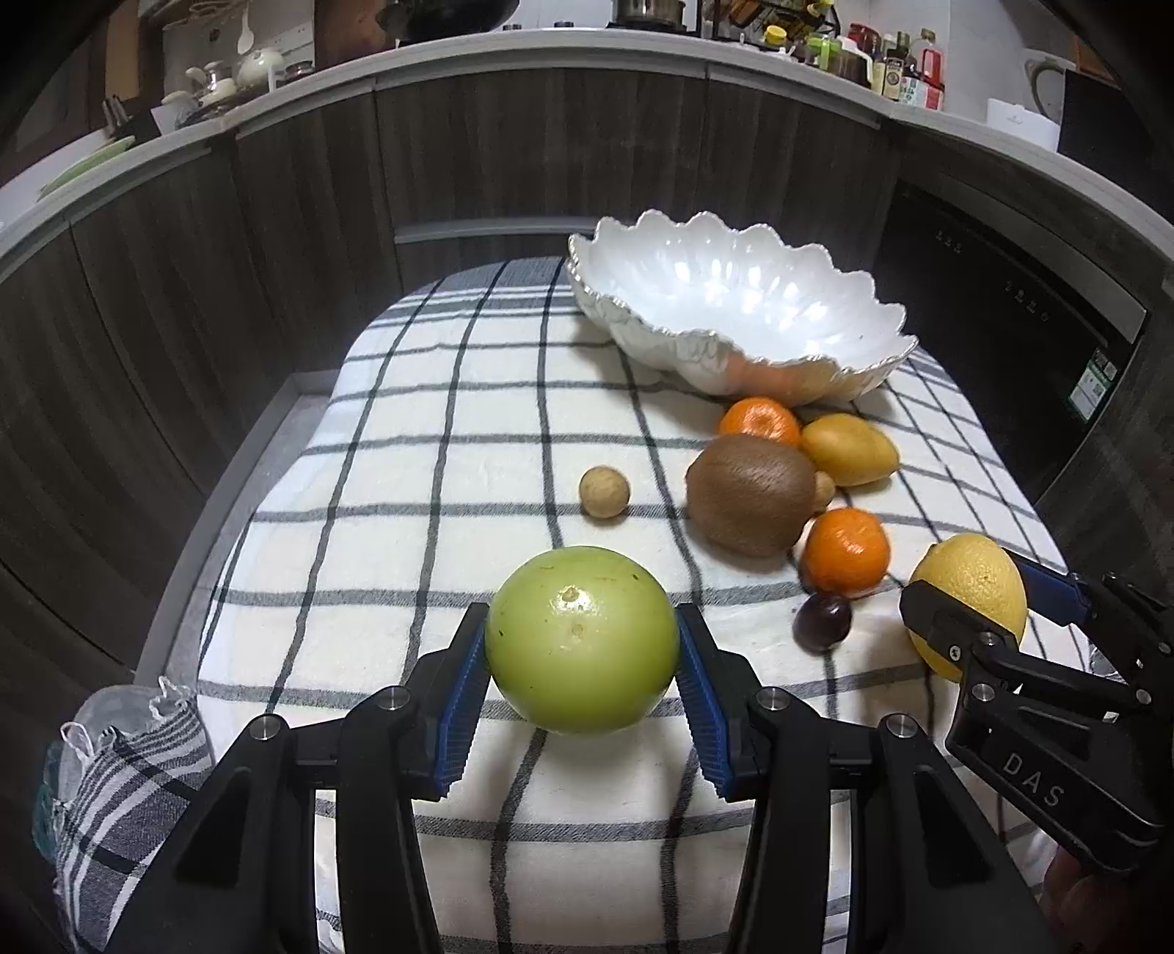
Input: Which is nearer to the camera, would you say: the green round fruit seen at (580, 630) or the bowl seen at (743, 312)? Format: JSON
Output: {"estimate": "green round fruit"}
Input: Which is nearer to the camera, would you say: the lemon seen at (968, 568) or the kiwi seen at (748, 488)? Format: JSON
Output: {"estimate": "lemon"}
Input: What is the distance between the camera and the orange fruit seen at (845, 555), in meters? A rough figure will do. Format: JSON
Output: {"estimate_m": 0.18}
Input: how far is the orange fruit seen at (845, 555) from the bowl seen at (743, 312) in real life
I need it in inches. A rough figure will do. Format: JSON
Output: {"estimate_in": 11}
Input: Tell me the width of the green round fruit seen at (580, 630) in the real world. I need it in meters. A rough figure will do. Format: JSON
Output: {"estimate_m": 0.04}
